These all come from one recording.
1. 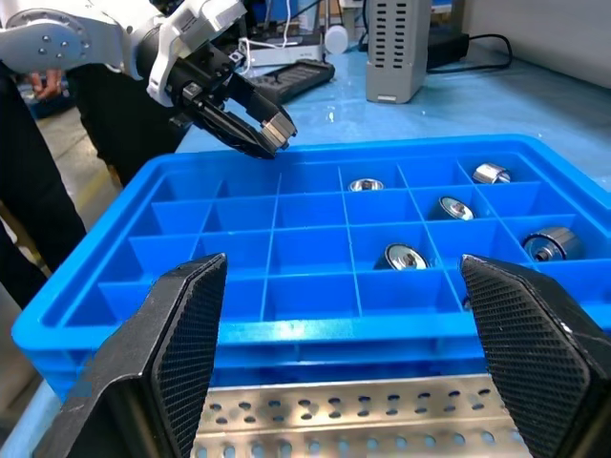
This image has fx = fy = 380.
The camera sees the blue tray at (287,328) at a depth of 17.5cm.
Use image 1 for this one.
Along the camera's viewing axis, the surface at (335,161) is 33.6cm out.
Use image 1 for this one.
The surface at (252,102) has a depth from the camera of 31.8cm.
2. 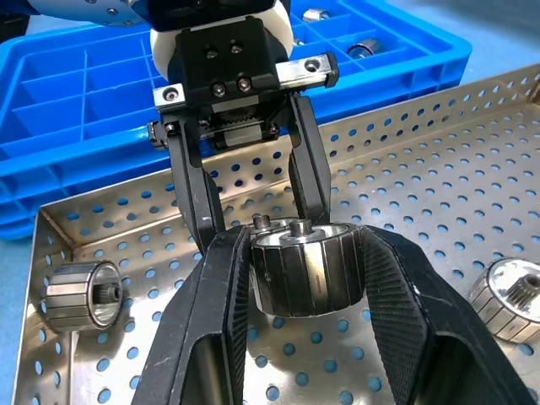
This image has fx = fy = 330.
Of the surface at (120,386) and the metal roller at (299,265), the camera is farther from the surface at (120,386).
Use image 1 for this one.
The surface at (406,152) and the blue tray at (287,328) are 22.0cm apart.
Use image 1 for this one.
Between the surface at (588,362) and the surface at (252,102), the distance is 30.3cm.
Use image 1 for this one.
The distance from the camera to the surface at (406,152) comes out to 33.2cm.
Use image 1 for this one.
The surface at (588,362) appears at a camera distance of 5.9cm.
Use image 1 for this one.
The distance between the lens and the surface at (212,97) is 29.6cm.
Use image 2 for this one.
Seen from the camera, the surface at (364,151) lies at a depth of 25.0cm.
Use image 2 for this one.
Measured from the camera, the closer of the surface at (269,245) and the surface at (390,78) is the surface at (269,245).
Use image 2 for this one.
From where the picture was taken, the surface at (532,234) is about 19.5cm away.
